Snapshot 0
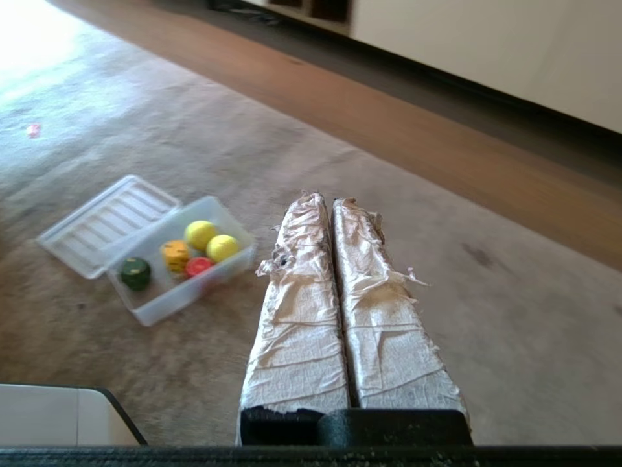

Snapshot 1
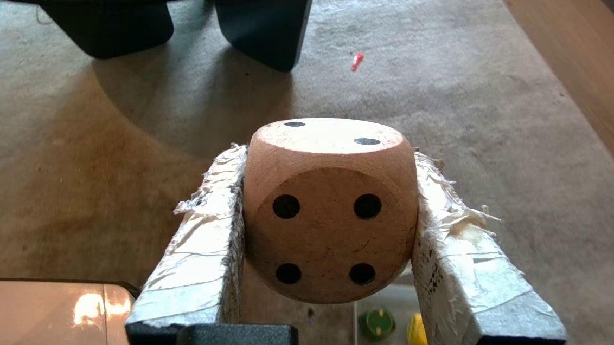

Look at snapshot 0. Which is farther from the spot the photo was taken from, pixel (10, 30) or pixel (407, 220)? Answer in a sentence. Between pixel (10, 30) and pixel (407, 220), the greater distance from the camera belongs to pixel (10, 30).
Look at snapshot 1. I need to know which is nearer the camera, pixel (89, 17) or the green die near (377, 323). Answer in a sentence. Looking at pixel (89, 17) and the green die near (377, 323), what sits nearer the lens is the green die near (377, 323).
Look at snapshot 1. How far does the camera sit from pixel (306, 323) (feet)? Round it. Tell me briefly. In camera coordinates, pixel (306, 323) has a depth of 2 ft.
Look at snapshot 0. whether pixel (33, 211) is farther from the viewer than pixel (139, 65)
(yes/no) no
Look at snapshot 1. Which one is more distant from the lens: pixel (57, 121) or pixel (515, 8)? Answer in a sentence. Looking at pixel (57, 121) and pixel (515, 8), the one further back is pixel (515, 8).
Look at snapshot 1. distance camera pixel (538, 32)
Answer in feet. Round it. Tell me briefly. Pixel (538, 32) is at a depth of 3 ft.
